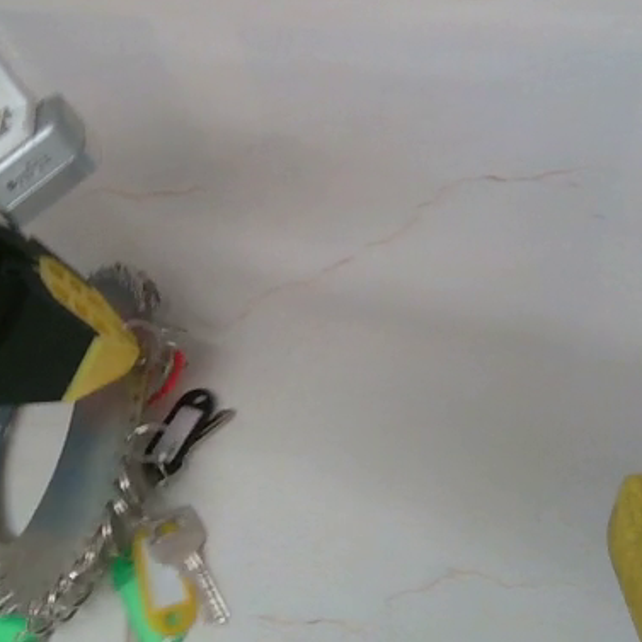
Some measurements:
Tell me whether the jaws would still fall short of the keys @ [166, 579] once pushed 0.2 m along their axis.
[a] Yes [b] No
b
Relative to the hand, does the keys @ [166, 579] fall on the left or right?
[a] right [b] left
b
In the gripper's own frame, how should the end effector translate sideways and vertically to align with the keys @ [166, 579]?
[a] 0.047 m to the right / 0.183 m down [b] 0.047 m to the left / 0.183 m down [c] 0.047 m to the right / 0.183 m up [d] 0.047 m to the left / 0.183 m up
b
